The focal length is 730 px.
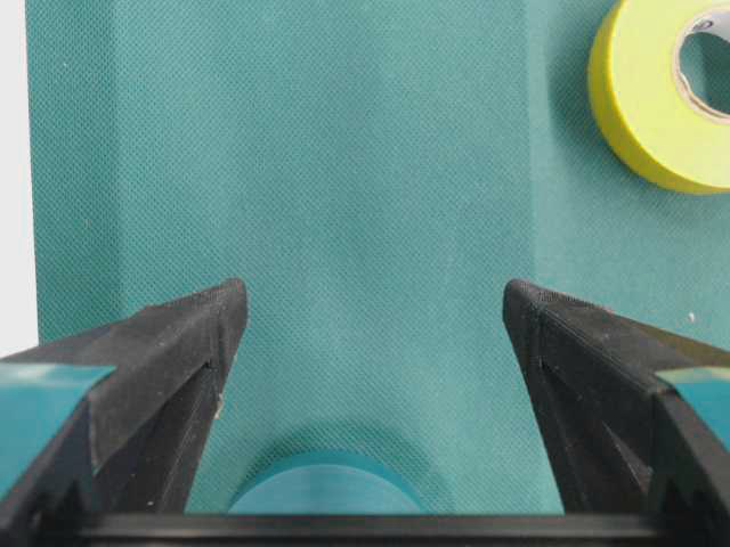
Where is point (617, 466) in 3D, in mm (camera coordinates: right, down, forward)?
(45, 33, 122)

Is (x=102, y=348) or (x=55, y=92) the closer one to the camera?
(x=102, y=348)

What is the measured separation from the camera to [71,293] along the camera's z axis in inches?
8.83

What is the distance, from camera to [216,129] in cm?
22.7

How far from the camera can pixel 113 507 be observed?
124 mm

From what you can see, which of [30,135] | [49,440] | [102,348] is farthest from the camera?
[30,135]

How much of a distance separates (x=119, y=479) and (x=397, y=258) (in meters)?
0.12

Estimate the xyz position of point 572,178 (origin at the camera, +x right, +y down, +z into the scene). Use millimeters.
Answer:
(70, -29, 230)

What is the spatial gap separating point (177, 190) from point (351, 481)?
4.15 inches

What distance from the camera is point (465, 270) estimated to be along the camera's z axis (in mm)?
229

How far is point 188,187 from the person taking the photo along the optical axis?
0.744 feet

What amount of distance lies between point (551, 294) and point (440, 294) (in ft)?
0.28

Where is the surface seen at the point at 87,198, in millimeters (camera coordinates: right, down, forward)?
(-82, -22, 225)

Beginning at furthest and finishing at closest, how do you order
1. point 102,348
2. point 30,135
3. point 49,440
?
point 30,135
point 102,348
point 49,440

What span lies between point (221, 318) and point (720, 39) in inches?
7.38

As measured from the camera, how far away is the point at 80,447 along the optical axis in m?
0.10

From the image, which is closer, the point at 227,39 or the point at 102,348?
the point at 102,348

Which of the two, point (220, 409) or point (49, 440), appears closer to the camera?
point (49, 440)

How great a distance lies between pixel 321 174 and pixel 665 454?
0.16 m

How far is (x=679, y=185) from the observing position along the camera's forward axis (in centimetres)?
22.0

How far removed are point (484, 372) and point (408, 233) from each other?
5.0cm

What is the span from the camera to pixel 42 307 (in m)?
0.22

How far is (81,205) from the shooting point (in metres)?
0.23
